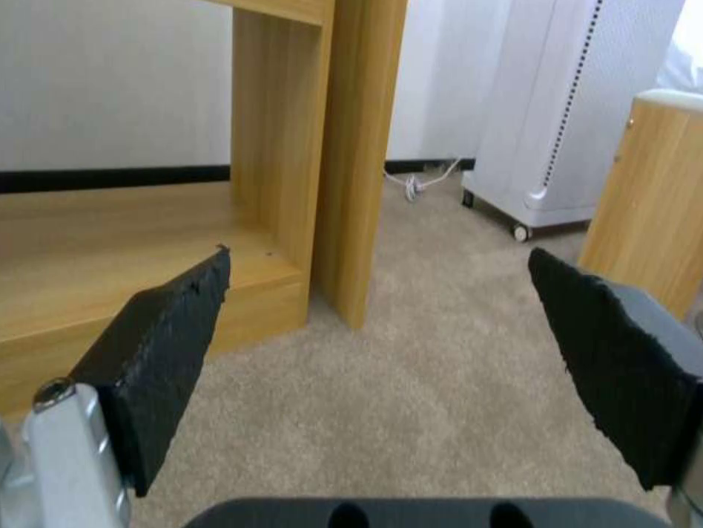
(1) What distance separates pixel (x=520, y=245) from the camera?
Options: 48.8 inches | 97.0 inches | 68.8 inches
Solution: 48.8 inches
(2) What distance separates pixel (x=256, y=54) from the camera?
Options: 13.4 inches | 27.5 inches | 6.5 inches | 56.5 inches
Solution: 27.5 inches
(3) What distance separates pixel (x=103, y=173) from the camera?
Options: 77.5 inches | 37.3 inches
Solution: 37.3 inches
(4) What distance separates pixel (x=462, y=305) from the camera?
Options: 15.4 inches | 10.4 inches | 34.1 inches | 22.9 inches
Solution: 34.1 inches
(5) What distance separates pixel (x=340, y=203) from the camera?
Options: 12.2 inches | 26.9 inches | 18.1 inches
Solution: 26.9 inches
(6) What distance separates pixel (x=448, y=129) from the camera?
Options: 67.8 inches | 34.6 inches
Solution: 67.8 inches
